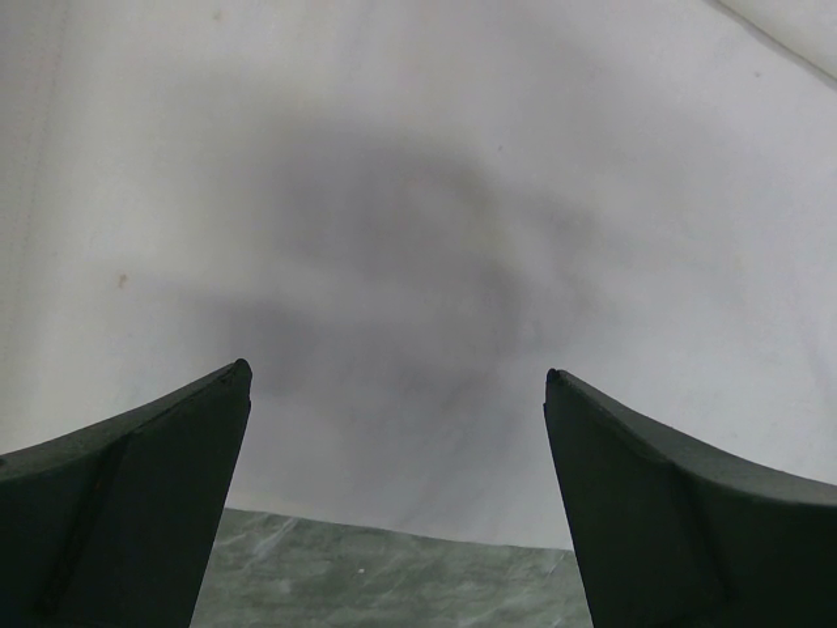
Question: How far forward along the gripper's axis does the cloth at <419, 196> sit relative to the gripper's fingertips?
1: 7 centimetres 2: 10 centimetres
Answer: 1

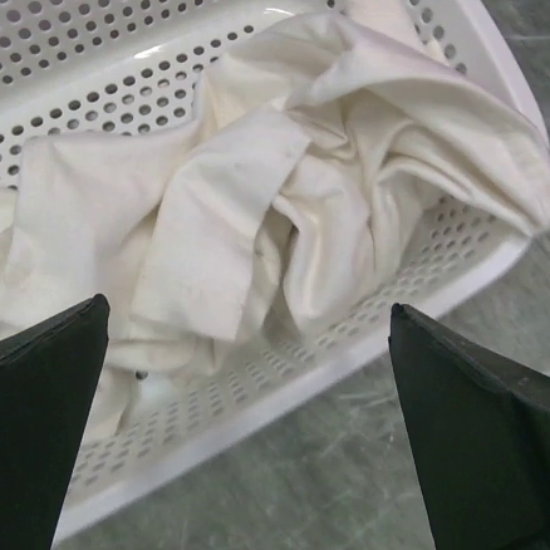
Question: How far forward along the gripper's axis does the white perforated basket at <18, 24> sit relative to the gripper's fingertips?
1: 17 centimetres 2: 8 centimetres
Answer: 1

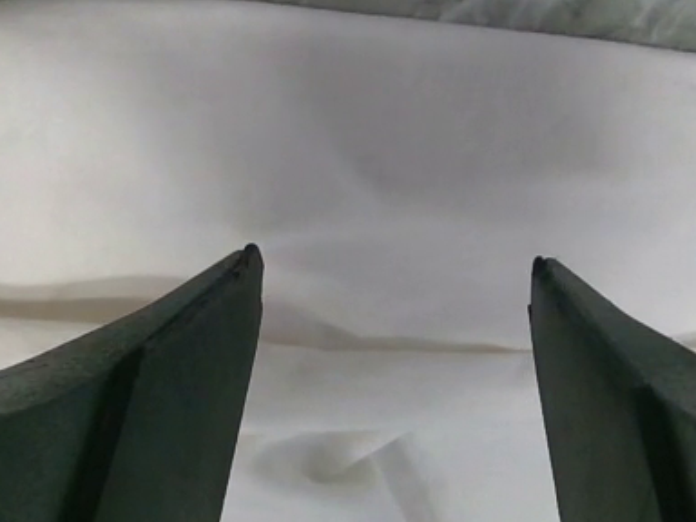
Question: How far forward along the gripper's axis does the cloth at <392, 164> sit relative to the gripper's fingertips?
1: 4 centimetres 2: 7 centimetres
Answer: 1

